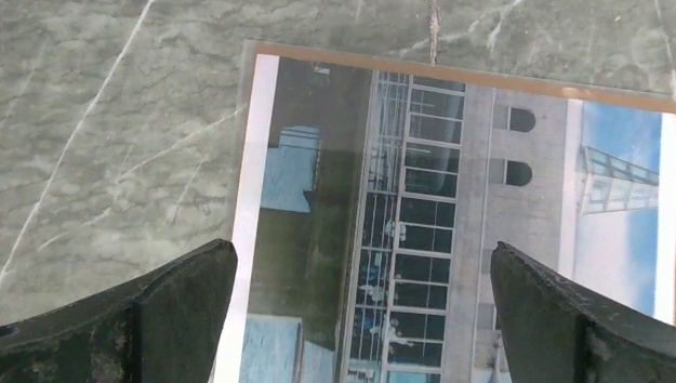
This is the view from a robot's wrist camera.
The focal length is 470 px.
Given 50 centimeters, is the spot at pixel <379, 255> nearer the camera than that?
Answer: yes
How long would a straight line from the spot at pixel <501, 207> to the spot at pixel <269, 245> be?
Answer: approximately 15.3 centimeters
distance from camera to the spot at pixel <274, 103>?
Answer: approximately 30.5 centimeters
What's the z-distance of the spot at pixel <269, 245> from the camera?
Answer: approximately 29.3 centimeters
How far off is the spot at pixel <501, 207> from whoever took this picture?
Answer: approximately 30.3 centimeters
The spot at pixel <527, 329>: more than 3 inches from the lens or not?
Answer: yes
